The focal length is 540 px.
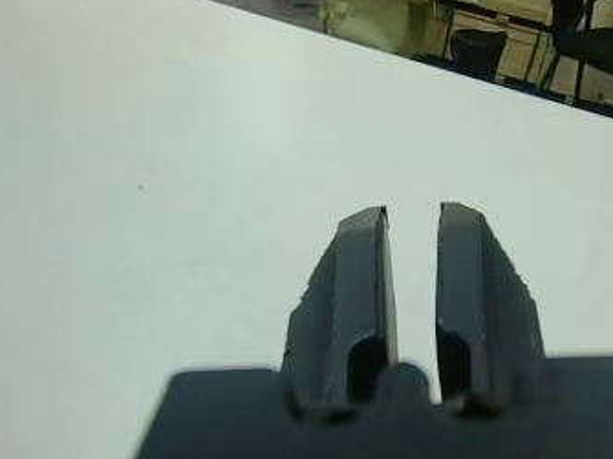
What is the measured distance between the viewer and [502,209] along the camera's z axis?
37.0 cm

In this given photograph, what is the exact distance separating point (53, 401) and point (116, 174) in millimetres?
177

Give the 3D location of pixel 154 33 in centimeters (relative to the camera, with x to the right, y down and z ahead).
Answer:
(-15.5, -20.5, 61.8)

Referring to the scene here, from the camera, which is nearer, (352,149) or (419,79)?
(352,149)

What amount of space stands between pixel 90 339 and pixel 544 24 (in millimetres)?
2748

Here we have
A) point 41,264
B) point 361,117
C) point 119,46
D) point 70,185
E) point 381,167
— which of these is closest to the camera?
point 41,264

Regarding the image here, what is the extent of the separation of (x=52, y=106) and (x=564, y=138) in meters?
0.43

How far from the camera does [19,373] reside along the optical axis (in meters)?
0.25

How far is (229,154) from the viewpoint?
411mm

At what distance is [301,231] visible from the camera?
1.101 feet

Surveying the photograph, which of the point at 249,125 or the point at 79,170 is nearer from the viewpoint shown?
the point at 79,170

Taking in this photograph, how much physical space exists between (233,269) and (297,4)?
11.733ft

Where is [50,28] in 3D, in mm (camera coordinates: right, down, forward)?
(-248, -199, 602)

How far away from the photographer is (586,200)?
0.39 meters

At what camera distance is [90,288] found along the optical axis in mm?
290

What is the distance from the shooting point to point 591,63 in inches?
78.28

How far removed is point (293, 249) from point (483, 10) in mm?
2719

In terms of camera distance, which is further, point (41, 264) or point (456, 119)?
point (456, 119)

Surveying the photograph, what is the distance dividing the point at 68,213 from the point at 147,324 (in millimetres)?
107

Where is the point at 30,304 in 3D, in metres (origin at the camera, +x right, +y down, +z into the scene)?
(-0.125, 0.035, 0.280)

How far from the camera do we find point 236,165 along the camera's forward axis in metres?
0.40

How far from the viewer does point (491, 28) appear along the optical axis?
2655mm

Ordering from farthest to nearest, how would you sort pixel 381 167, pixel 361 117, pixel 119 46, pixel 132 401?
pixel 119 46 > pixel 361 117 > pixel 381 167 > pixel 132 401
